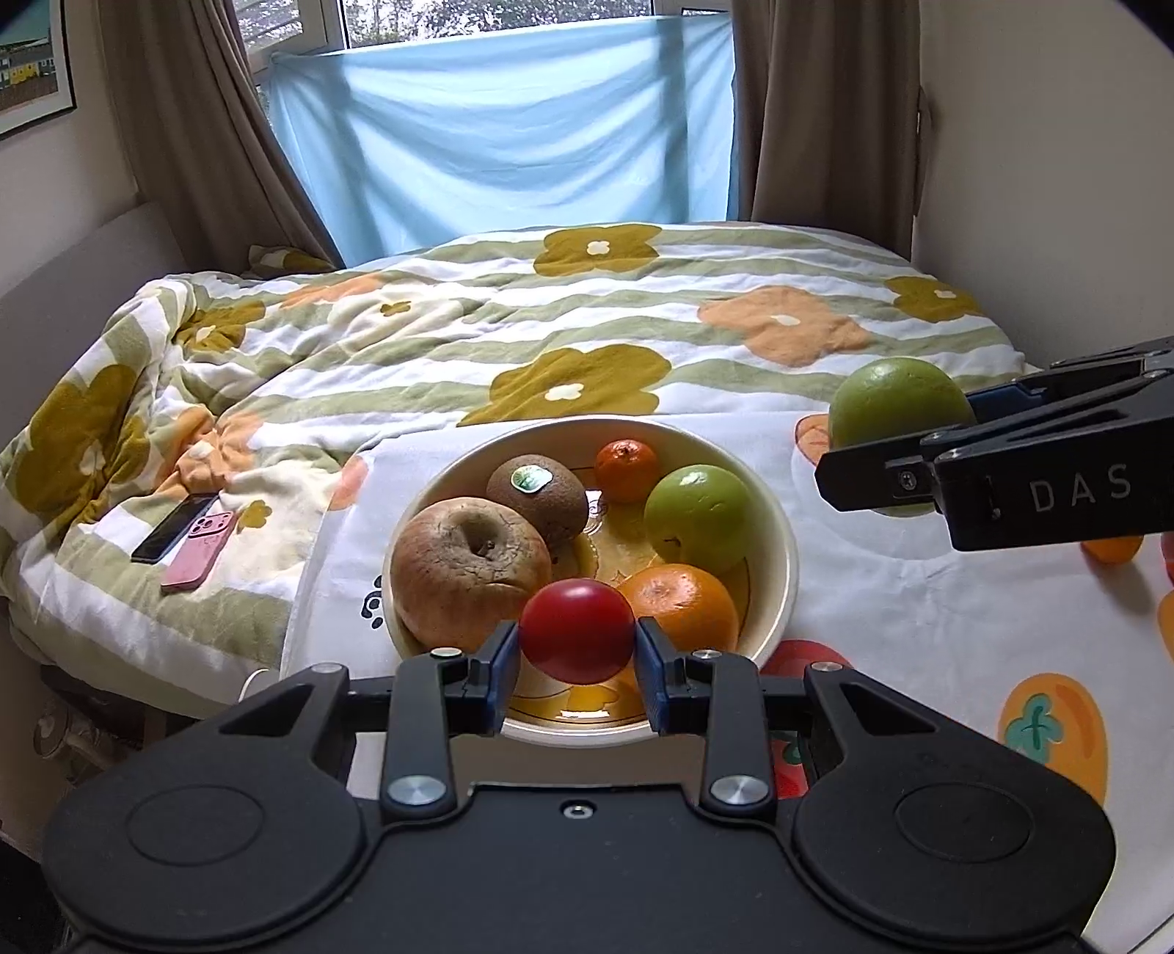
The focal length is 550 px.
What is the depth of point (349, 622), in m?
0.274
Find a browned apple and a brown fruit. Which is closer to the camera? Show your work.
Browned apple: pixel (467, 561), depth ≈ 21.4 cm
Brown fruit: pixel (532, 485), depth ≈ 27.6 cm
Compare the depths: 21.4 < 27.6
Closer: browned apple
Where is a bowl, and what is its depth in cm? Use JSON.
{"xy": [548, 713], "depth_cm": 22.6}
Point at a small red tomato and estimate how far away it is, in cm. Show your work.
Location: (577, 627)
Edge pixels: (576, 578), (576, 684)
Size in pixels = 684 − 578 = 106 px
Physical size ≈ 2.8 cm
Depth = focal length × physical size / size in pixels = 550 × 2.8 / 106 = 14.5 cm
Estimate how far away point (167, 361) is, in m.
0.780
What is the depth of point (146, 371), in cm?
70.5
